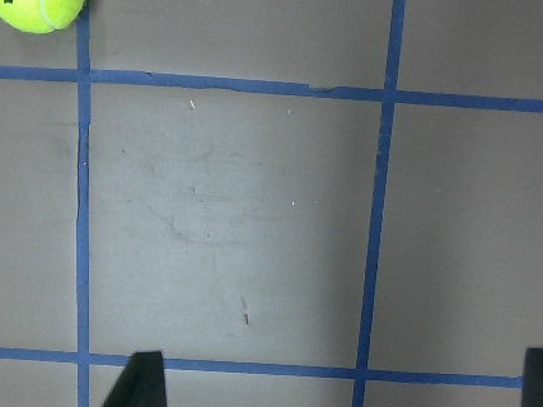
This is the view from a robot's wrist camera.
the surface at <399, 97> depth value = 18.3 inches.
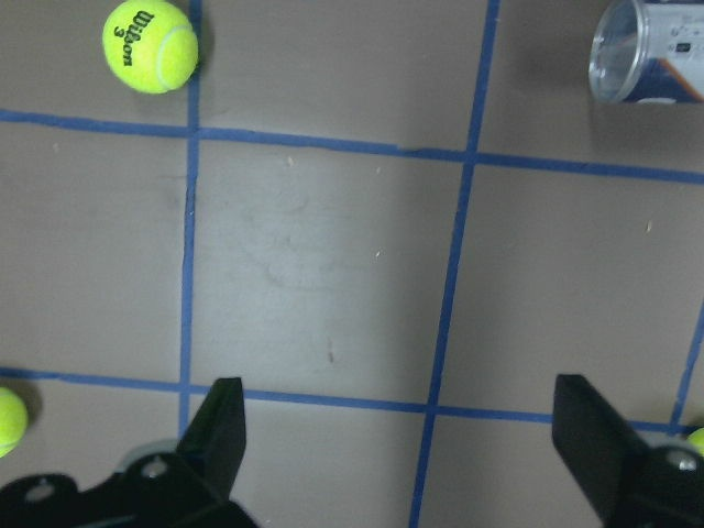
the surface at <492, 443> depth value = 20.0 inches.
